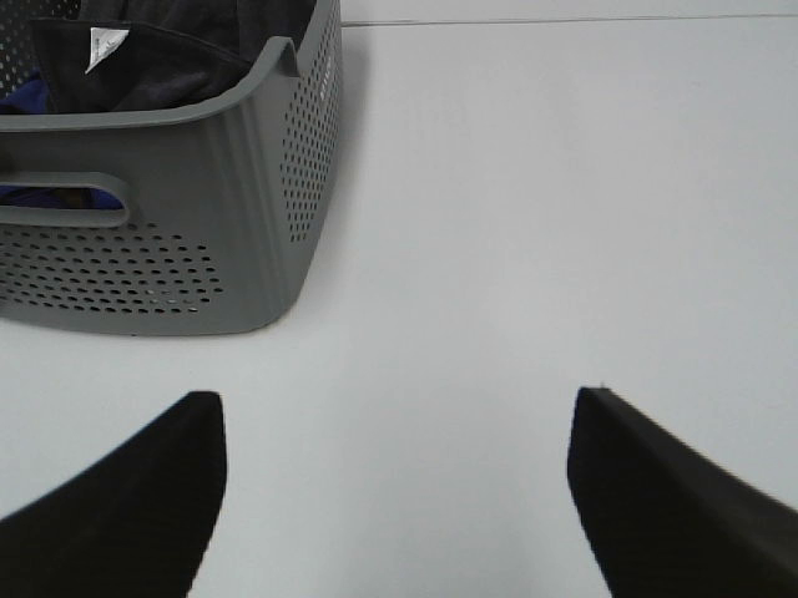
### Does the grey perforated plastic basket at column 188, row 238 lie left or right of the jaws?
Left.

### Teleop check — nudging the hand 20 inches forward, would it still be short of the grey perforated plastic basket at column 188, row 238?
No.

